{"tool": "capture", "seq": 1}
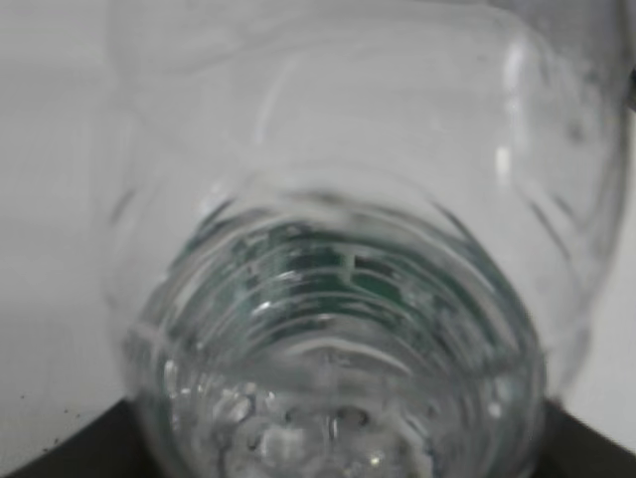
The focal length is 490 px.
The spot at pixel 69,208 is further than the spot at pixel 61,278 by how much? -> Around 3.2 cm
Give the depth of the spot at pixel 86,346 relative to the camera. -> Around 17.1 cm
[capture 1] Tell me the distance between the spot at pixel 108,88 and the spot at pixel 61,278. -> Around 15.5 cm
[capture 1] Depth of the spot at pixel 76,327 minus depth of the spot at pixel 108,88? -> Around -12.8 cm
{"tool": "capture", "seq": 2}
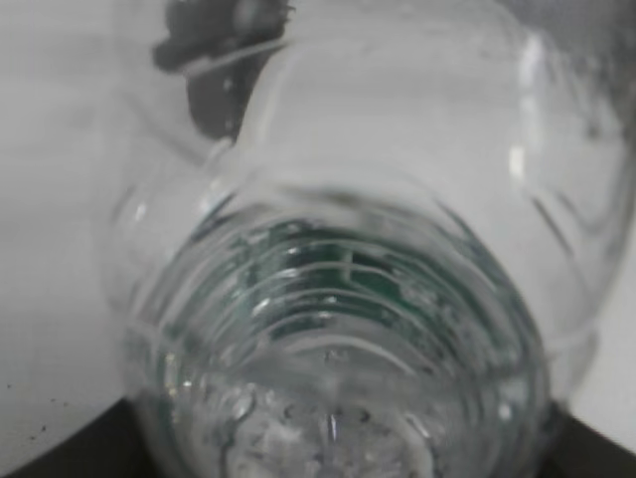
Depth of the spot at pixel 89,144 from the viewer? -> Around 25.6 cm
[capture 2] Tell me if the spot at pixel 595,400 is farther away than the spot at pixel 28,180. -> No
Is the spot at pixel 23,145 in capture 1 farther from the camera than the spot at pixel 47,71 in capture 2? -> No
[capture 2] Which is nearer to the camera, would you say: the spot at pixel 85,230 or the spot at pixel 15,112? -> The spot at pixel 85,230
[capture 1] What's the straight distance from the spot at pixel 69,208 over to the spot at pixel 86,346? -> Around 8.1 cm
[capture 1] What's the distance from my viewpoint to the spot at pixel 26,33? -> Around 37.0 cm
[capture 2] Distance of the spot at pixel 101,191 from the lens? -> Around 23.0 cm
